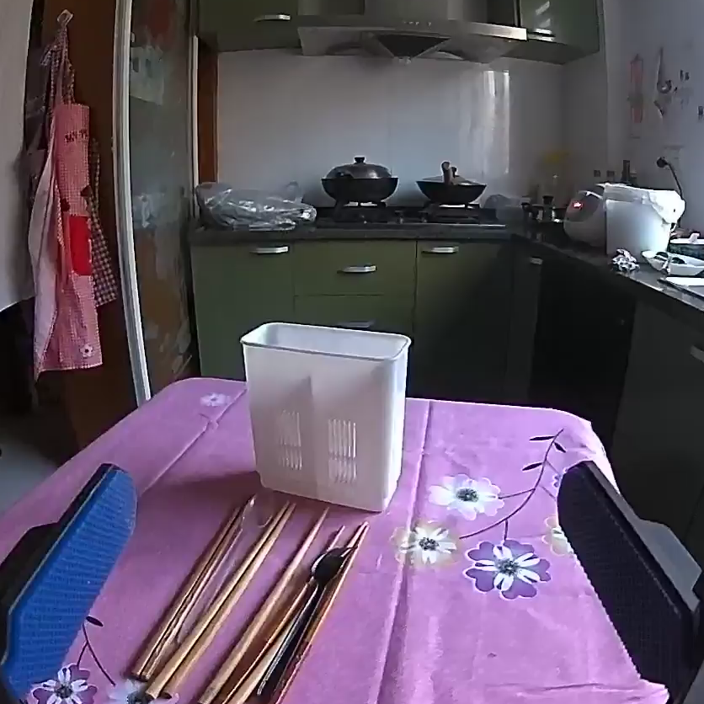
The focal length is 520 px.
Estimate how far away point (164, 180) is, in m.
1.716
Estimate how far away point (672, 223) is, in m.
1.275
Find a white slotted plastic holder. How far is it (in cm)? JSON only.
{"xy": [327, 390], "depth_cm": 43.5}
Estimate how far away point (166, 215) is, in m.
1.744
